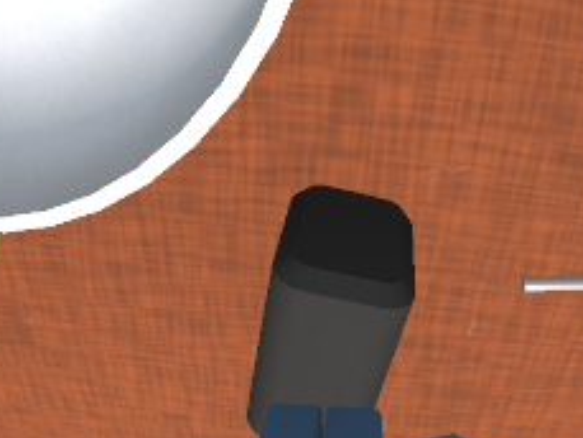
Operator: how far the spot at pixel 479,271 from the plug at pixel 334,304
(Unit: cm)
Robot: 4.8
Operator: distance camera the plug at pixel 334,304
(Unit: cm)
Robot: 9.8
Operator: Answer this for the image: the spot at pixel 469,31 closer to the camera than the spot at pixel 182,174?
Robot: yep
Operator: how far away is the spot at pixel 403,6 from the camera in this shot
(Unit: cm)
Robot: 10.7
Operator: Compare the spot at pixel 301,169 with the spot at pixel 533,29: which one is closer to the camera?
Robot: spot at pixel 533,29
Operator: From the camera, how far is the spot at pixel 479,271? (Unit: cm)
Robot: 13.1
